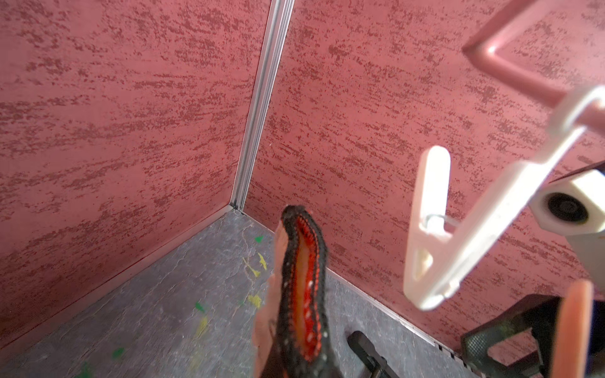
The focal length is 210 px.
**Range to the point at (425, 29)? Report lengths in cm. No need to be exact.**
Its depth is about 37 centimetres.

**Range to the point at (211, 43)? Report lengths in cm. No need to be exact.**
Its depth is about 35 centimetres.

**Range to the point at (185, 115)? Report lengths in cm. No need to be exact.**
Its depth is about 37 centimetres.

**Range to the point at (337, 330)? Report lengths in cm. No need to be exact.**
Its depth is about 44 centimetres.

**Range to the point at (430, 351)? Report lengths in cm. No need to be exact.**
Its depth is about 48 centimetres.

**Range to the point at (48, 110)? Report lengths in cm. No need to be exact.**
Its depth is about 21 centimetres.

